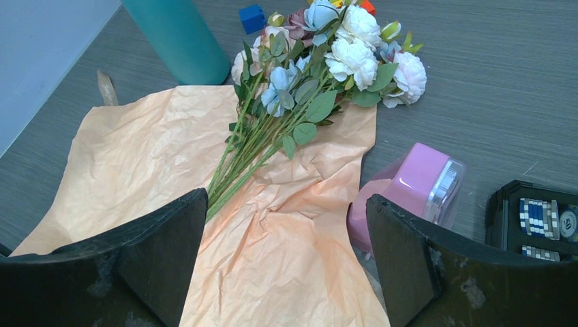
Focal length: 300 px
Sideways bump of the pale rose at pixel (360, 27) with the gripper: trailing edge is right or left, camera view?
Left
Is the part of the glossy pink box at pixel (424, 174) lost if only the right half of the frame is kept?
No
